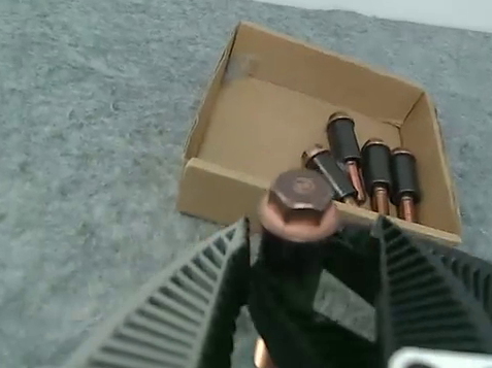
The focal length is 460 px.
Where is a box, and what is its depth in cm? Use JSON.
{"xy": [276, 86], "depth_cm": 36.8}
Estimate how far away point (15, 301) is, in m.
0.199
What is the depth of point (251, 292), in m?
0.123
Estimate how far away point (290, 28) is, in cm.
45.1
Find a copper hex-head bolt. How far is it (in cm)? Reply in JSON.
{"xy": [404, 194], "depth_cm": 31.2}
